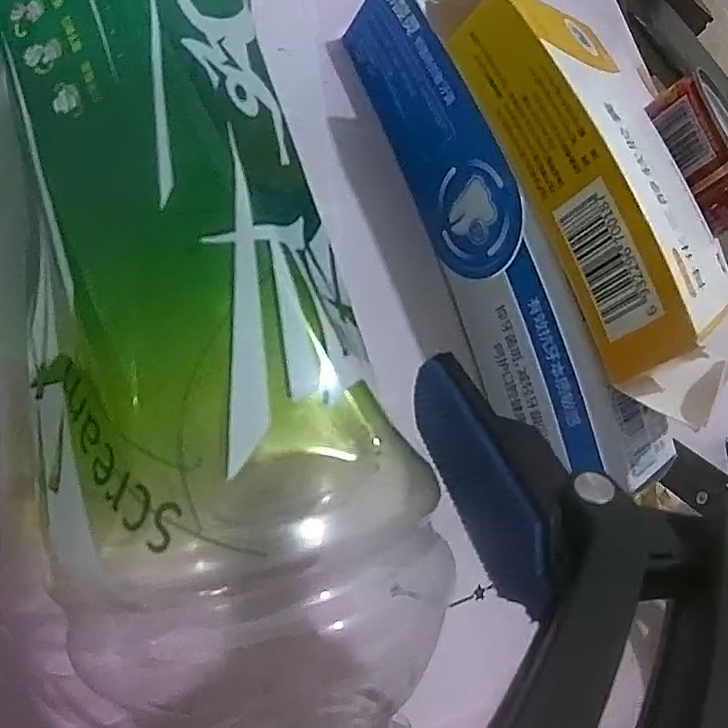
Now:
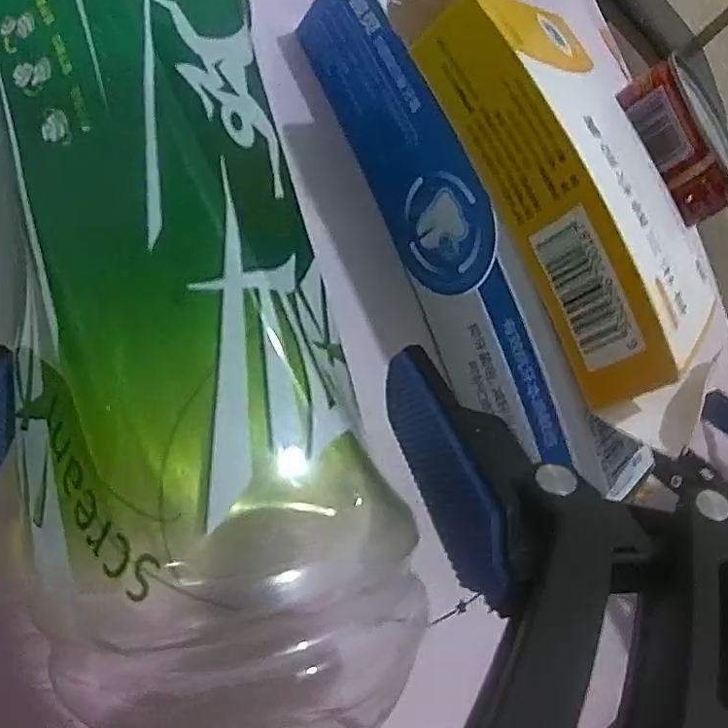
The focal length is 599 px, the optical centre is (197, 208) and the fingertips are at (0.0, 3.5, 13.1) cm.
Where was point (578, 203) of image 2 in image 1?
[598, 176]
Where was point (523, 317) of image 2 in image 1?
[547, 295]
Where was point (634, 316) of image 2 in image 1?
[652, 283]
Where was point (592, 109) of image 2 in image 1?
[613, 99]
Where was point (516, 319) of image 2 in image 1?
[541, 298]
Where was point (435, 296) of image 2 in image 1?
[465, 282]
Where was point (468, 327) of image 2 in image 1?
[495, 309]
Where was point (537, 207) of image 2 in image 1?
[560, 182]
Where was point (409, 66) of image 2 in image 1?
[445, 61]
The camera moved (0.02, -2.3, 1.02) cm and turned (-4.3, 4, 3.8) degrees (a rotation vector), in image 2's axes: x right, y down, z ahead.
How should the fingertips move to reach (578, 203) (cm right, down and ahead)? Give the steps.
In image 1: (598, 176)
Lens distortion: too large to triangulate
Estimated depth ≈ 12.4 cm
Right of the camera ≈ 9.2 cm
Down from the camera ≈ -0.1 cm
Offset = (right, down, depth) − fingertips = (9.2, -0.1, 12.4) − (0.0, 3.5, 13.1) = (9.2, -3.6, -0.7) cm
If I closed now, would that point be between the fingertips? no
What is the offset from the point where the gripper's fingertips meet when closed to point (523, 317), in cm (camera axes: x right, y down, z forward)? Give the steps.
In image 1: (547, 295)
Lens distortion: significant, but it mostly cancels in the depth
Corrected for the turn = (547, 295) rotated by (4.3, -4, -3.8) degrees = (494, 226)
Disparity in y = 226 − 317 = -91 px
Pixels from centre = 226 − 208 = 18 px
Depth = (focal length × move down − pixels from centre × move ahead) ÷ disparity = (599 × (-2.3) − 18 × 1.02) ÷ (-91) = (-1377.7 − 18.36) ÷ (-91) = -1396.06 ÷ (-91) = 15.3 cm
Right of the camera ≈ 9.4 cm
Down from the camera ≈ 3.2 cm
Offset = (right, down, depth) − fingertips = (9.4, 3.2, 15.3) − (0.0, 3.5, 13.1) = (9.4, -0.3, 2.2) cm
If I closed now, would that point be between the fingertips? no
